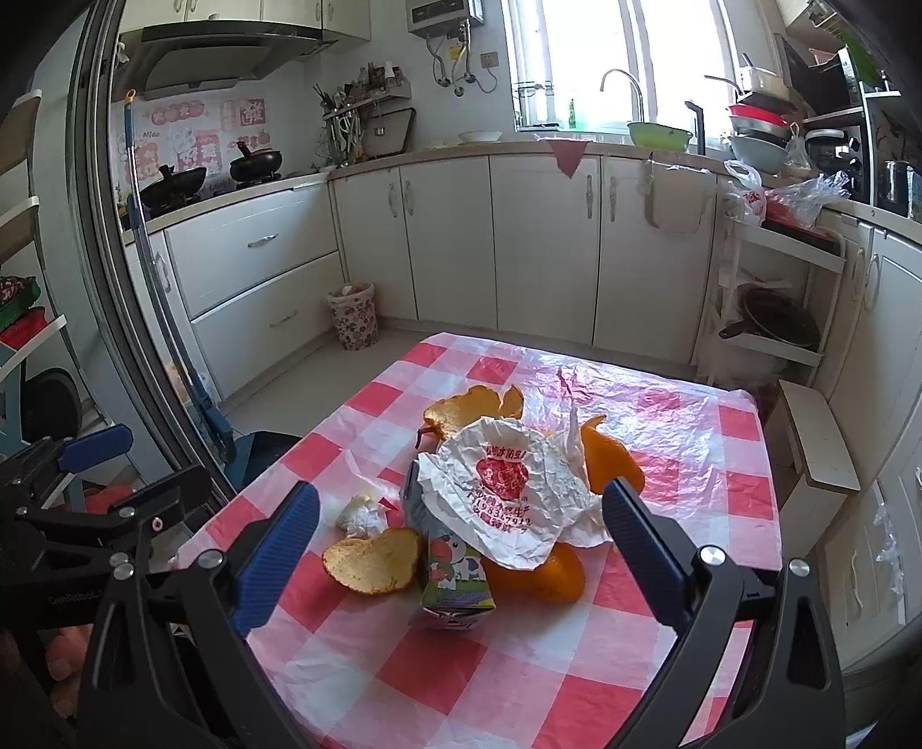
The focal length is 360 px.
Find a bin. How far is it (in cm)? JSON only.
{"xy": [353, 314], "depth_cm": 140.2}
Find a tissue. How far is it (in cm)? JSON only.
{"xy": [360, 513], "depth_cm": 26.6}
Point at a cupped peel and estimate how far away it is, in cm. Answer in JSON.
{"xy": [371, 559], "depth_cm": 24.0}
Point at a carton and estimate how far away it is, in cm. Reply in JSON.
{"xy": [455, 582], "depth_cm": 18.0}
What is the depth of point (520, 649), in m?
0.18
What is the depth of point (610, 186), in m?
0.87
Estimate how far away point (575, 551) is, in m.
0.24
